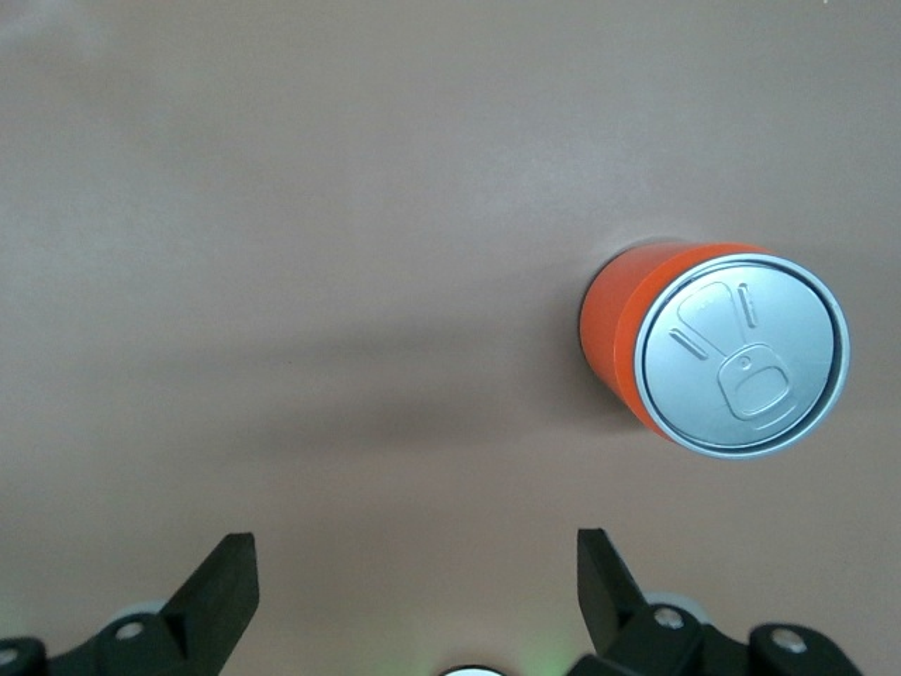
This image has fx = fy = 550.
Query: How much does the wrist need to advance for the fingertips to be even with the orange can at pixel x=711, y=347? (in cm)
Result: 27.2 cm
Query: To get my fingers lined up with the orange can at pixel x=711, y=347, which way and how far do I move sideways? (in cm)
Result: 21.9 cm to the right
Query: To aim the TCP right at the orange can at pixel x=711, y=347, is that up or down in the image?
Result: up
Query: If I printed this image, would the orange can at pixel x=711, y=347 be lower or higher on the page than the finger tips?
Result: higher
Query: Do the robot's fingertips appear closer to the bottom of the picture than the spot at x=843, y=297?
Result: yes
